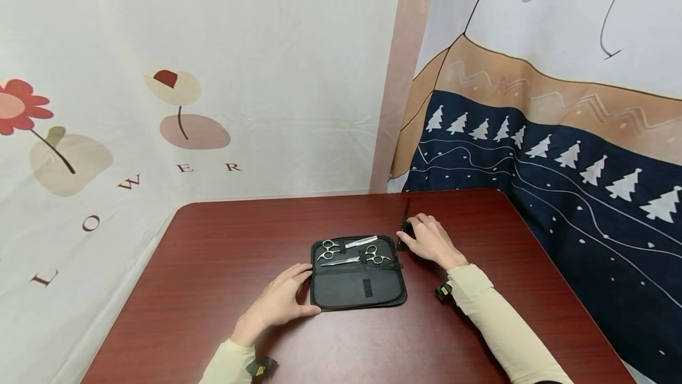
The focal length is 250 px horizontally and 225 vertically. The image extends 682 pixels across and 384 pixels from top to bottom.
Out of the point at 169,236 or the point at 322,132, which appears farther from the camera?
the point at 169,236

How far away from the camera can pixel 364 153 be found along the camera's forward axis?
0.648m

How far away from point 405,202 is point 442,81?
0.379 meters

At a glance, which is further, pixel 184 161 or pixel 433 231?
pixel 184 161

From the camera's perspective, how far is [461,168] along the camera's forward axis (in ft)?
2.409

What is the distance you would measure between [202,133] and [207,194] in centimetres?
24.7

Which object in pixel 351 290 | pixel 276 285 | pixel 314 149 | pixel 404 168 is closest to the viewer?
pixel 276 285

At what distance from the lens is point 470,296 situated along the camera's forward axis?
46.4 cm

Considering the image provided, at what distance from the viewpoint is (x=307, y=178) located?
2.324 feet

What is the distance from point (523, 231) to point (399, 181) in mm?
361

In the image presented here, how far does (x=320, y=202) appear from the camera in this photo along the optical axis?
0.780 meters

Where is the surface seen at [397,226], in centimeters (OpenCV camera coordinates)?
(13.0, 10.8, 69.5)

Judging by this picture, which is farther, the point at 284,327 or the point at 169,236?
the point at 169,236

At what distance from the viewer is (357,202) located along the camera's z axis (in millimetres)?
783

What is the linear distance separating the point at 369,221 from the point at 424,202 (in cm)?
18.4

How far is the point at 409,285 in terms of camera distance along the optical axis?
0.575m

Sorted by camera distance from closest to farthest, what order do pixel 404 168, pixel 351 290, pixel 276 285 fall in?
pixel 276 285
pixel 351 290
pixel 404 168

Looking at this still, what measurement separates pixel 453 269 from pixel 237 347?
0.414 meters

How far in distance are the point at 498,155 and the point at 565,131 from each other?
155 mm

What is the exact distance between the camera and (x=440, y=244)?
537mm

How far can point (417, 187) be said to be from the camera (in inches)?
30.79

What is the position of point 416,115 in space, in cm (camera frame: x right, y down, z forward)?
(15.0, -19.2, 57.4)

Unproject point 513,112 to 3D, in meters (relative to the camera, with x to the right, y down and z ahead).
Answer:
(0.385, -0.207, 0.595)
